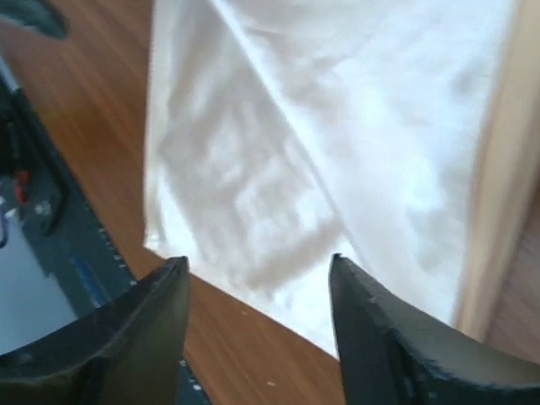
Which has more distance from the camera: the surface at [207, 338] or the surface at [400, 398]?
=> the surface at [207, 338]
How much farther away does the surface at [131, 237] sit than the surface at [430, 251]?
=> roughly 17.0 cm
Does the camera see the surface at [35, 88] from a shorter distance than the surface at [469, 114]? Yes or no?
=> no
